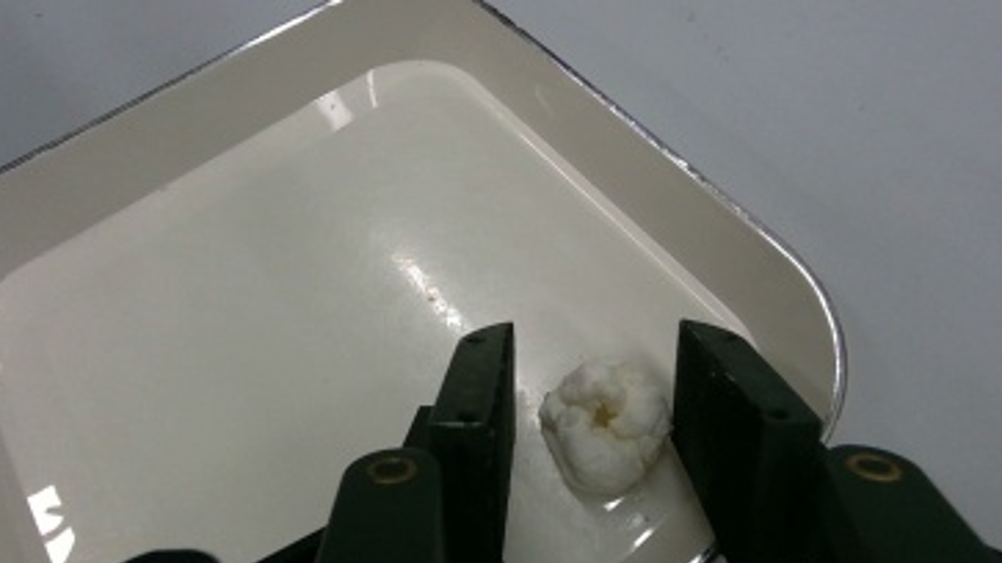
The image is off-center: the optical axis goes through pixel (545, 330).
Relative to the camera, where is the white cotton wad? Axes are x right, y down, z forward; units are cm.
(1.0, 1.4, 10.4)
